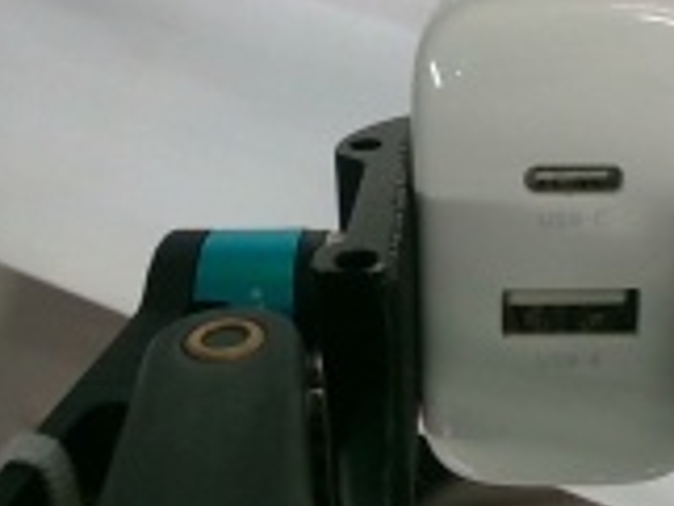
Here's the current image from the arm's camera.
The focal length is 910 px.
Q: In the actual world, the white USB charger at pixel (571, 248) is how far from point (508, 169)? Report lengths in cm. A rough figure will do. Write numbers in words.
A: one centimetre
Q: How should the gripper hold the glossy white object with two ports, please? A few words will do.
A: Gently by its sides, avoiding the ports
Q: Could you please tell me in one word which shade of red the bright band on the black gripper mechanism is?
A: Turquoise
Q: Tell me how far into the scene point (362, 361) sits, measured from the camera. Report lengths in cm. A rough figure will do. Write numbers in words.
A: eight centimetres
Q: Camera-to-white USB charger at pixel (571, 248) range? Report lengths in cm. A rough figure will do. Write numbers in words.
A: nine centimetres
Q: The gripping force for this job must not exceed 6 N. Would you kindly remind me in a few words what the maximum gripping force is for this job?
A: No more than 6 N
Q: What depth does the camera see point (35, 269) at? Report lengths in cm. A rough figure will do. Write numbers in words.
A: thirty centimetres
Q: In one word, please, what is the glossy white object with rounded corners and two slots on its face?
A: Charger
